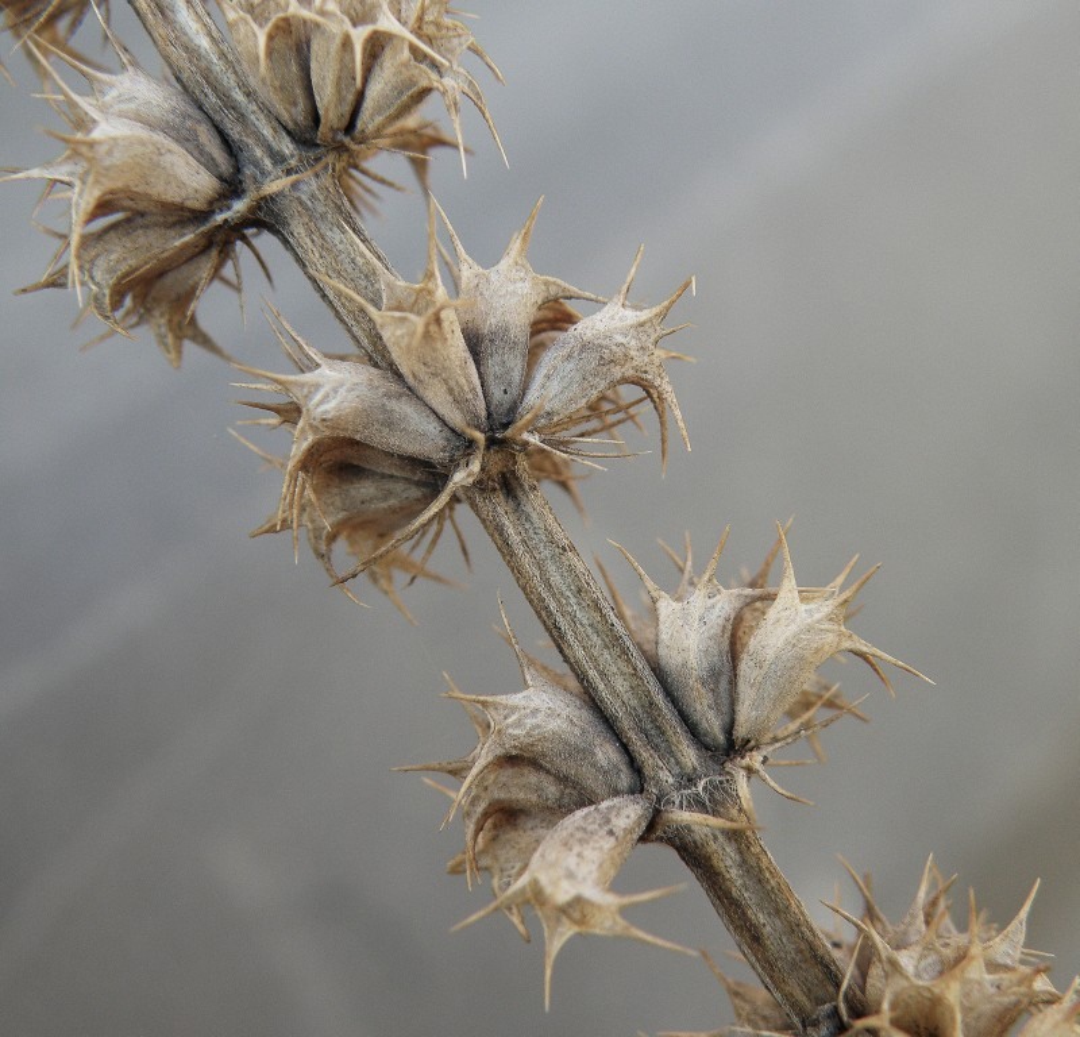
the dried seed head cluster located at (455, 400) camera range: 8.4 centimetres
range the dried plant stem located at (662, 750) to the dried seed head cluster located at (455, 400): 2.1 centimetres
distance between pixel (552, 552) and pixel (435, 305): 1.5 centimetres
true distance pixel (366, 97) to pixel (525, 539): 2.4 centimetres
